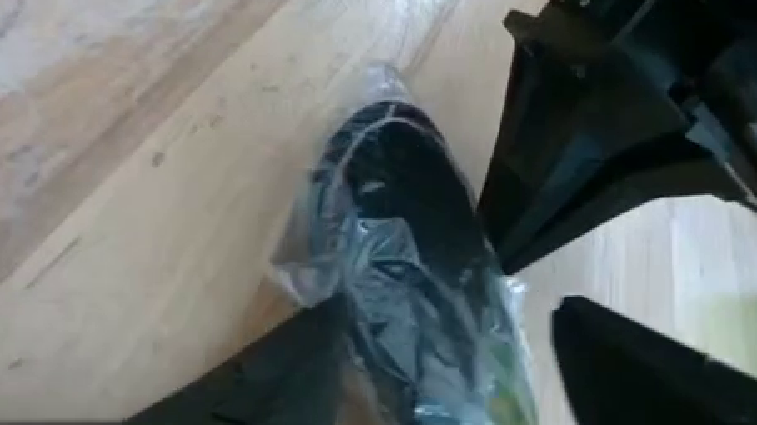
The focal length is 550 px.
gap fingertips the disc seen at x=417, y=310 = 8 mm
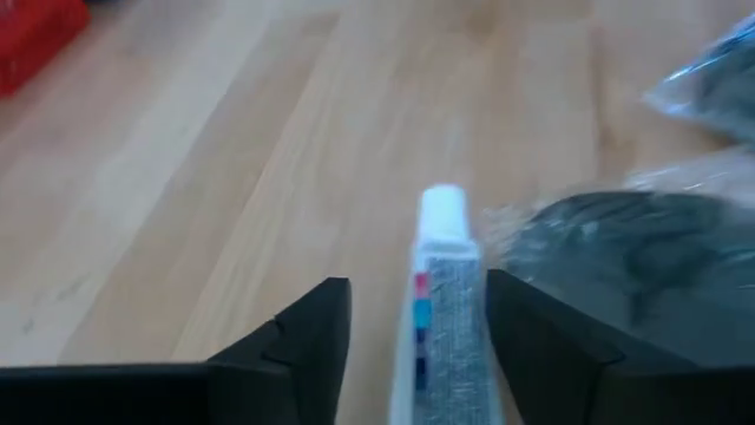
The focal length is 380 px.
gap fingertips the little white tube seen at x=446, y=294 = 10 mm
